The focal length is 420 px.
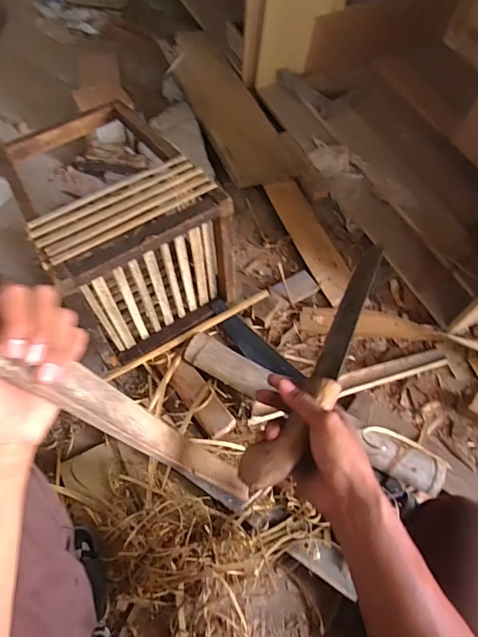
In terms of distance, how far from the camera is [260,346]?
2.885ft

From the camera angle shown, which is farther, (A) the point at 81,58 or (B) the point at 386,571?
(A) the point at 81,58

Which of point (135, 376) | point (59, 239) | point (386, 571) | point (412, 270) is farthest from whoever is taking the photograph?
point (412, 270)

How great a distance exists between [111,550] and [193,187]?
615mm

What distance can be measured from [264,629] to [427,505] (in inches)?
15.73

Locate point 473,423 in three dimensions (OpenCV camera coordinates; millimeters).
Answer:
(477, 213, 854)

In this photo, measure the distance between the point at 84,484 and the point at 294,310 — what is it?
1.803 ft

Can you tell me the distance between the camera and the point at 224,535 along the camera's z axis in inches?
27.39

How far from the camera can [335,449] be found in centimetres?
37.7

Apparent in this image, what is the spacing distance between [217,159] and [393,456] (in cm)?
83.3

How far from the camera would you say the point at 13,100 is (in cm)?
130.1

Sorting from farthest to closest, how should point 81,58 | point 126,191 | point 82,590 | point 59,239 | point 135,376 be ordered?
point 81,58, point 135,376, point 126,191, point 59,239, point 82,590

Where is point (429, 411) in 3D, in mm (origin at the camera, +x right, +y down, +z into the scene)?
(391, 191, 860)

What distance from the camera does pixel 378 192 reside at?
3.690 ft

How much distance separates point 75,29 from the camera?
1454mm

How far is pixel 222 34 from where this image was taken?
4.502 feet

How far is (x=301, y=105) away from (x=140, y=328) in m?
0.841

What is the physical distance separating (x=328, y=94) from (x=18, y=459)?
1233mm

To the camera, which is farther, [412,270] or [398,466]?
[412,270]

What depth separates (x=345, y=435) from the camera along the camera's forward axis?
15.10 inches

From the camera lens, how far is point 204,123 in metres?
1.160

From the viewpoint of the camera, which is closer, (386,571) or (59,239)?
(386,571)

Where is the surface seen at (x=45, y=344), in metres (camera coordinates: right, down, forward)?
(-0.132, 0.017, 0.284)
